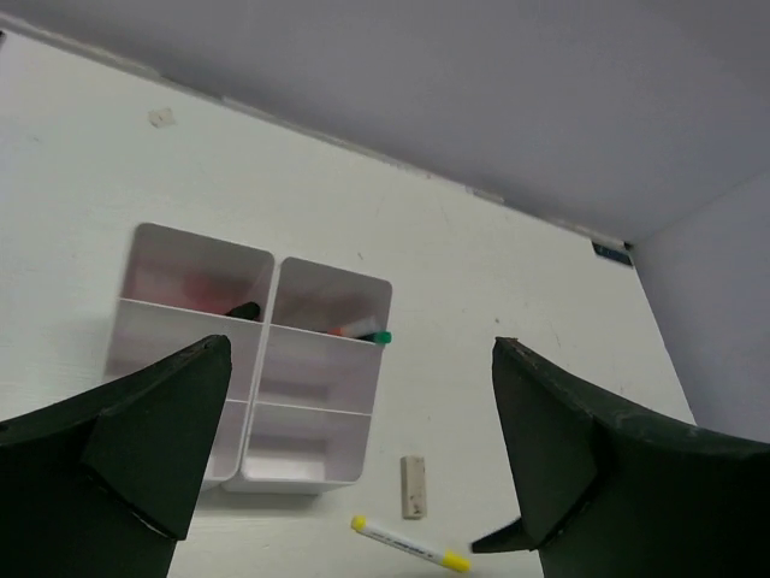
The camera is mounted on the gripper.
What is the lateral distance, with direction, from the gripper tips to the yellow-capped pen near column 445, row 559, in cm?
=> right 7.0
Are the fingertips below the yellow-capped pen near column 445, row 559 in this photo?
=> no
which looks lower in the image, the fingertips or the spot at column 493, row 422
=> the spot at column 493, row 422
